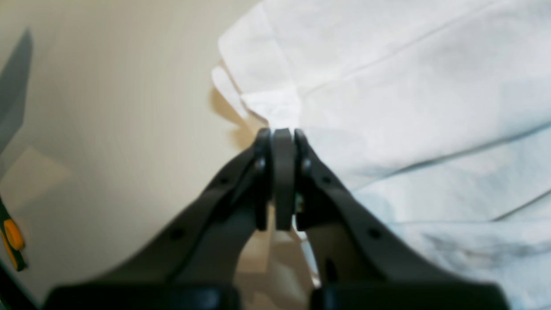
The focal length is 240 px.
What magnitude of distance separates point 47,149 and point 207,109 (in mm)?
268

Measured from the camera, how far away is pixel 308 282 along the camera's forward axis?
0.520 ft

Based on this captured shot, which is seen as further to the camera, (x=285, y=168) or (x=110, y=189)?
(x=110, y=189)

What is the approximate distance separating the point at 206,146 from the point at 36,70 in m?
0.268

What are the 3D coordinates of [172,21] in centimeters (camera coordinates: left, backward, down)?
(7.3, -17.2, -9.5)

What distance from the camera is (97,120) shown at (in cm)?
24.4

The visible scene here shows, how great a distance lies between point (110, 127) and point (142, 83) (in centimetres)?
7.0

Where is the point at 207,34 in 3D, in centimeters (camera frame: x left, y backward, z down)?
(4.5, -15.9, -7.9)

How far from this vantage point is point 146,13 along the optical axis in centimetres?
18.2

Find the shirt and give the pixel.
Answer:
(412, 104)

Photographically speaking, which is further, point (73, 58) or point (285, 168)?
point (73, 58)

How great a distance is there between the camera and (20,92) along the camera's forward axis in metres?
0.309

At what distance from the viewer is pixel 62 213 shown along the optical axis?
310 mm

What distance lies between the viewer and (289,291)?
16.8 centimetres

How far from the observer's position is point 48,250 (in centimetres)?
34.3

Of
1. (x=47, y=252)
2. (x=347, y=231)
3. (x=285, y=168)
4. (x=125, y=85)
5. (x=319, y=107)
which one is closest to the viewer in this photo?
(x=347, y=231)

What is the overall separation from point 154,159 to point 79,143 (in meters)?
0.122

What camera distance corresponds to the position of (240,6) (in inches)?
5.67
